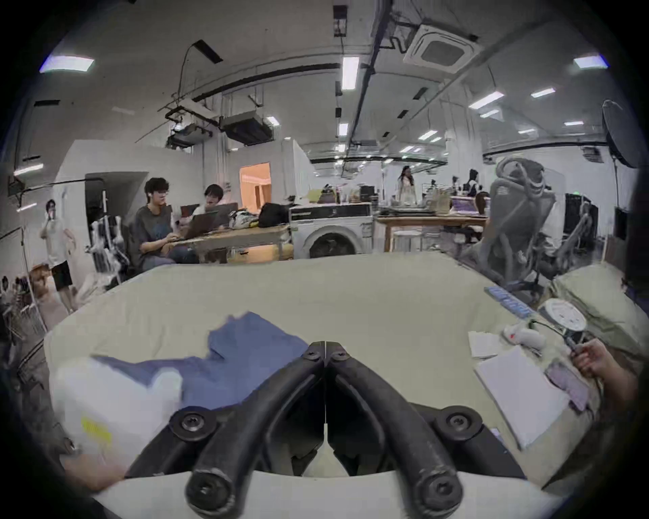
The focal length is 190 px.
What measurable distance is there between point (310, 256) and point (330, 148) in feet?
24.841

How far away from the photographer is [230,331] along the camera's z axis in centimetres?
43.7

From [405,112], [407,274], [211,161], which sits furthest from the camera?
[405,112]

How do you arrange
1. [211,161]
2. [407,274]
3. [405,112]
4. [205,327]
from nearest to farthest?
[205,327] < [407,274] < [211,161] < [405,112]

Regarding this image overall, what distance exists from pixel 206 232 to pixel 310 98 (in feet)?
23.990

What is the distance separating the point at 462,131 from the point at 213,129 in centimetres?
792.5

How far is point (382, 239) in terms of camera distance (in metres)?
1.421

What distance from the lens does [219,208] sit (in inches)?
56.73

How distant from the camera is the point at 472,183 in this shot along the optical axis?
293.2 centimetres

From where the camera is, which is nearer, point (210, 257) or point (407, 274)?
point (407, 274)

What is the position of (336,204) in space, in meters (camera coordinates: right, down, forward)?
(0.082, -0.384, 1.308)

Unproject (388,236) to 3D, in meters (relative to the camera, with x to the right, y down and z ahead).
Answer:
(0.480, -0.175, 1.392)

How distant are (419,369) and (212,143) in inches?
278.97

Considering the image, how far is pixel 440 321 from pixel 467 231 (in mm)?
3917

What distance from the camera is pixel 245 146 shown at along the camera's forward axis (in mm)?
5411

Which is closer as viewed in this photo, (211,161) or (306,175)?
(211,161)

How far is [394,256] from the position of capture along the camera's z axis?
102.9cm

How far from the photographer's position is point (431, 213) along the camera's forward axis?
1307 millimetres

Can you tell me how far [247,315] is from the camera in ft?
1.685

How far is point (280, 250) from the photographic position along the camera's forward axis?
1.456m

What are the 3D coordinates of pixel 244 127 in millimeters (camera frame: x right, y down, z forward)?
(-2208, -3633, 4190)

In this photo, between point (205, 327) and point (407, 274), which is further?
point (407, 274)

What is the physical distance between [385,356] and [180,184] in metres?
6.318
